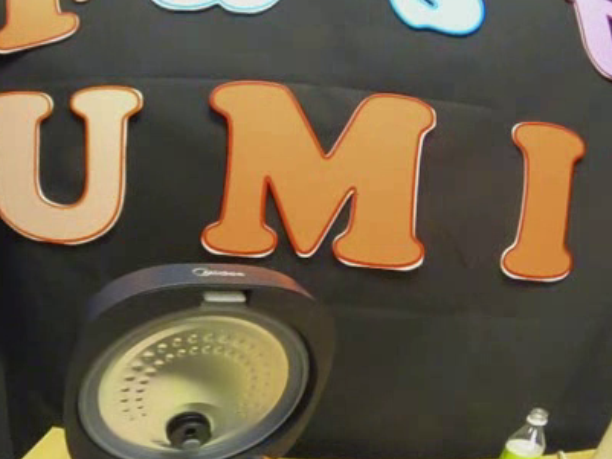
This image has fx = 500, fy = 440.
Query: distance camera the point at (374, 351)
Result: 82.2 centimeters
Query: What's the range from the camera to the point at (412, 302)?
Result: 82.4 centimeters
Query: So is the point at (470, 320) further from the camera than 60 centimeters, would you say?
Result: Yes
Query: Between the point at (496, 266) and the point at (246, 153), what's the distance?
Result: 49.2 centimeters
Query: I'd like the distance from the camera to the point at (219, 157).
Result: 79.0 centimeters
